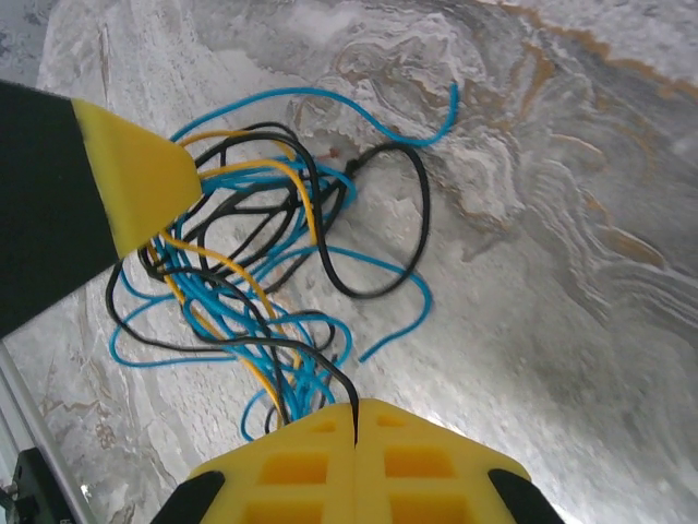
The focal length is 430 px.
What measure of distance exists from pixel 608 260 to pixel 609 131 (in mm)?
33

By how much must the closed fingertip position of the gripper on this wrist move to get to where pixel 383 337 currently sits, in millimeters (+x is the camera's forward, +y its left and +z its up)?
(53, -10, 10)

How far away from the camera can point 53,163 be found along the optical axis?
8.5 cm

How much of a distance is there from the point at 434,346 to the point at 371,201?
0.054 meters

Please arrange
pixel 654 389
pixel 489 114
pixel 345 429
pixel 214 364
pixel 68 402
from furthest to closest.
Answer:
1. pixel 68 402
2. pixel 214 364
3. pixel 489 114
4. pixel 654 389
5. pixel 345 429

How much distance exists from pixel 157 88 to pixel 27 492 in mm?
310

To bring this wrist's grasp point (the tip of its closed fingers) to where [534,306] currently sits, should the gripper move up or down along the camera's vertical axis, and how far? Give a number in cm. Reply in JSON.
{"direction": "up", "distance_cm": 2.3}

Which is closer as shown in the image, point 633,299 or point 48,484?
point 633,299

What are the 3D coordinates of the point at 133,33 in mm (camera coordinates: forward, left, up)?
(255, 131, 139)

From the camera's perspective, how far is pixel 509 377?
121mm

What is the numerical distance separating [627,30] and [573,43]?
12 mm

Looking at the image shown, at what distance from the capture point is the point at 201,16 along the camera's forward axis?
21.5cm

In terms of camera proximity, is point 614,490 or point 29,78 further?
point 29,78

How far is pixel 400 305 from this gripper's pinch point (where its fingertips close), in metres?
0.056

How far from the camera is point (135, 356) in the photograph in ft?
0.797

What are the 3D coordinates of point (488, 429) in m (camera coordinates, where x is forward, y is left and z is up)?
(0.125, -0.040, -0.049)

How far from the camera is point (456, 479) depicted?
61 millimetres

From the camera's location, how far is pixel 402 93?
0.145 metres

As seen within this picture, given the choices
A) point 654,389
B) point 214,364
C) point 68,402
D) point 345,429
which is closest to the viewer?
point 345,429

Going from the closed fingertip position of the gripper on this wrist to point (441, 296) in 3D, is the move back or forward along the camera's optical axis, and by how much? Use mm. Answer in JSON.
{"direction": "forward", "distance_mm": 41}

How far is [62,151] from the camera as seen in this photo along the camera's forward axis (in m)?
0.086

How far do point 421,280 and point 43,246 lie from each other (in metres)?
0.101

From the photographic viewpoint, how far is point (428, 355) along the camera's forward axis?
0.137 metres

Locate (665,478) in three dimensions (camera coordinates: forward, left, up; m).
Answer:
(0.100, -0.075, -0.051)

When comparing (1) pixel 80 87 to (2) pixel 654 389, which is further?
(1) pixel 80 87

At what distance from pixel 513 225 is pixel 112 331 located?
0.242 m

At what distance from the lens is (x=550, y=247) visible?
0.116 meters
